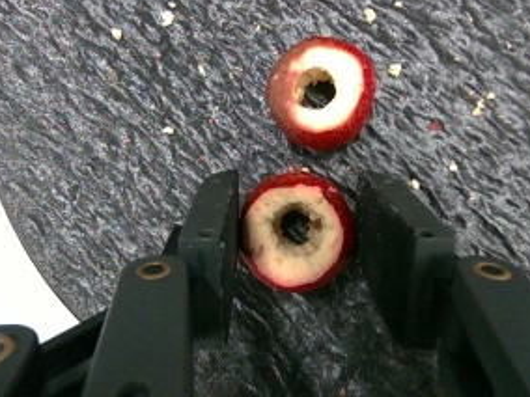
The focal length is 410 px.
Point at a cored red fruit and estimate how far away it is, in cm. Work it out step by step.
Position in the image: (295, 252)
Edges: (295, 291), (300, 172)
Span in the image = √((300 − 295)² + (291 − 172)²) = 119 px
Actual span ≈ 2.4 cm
Depth = focal length × actual span / span in the image = 410 × 2.4 / 119 = 8.3 cm
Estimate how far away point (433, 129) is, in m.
0.11
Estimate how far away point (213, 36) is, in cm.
12.4
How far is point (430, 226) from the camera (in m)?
0.07
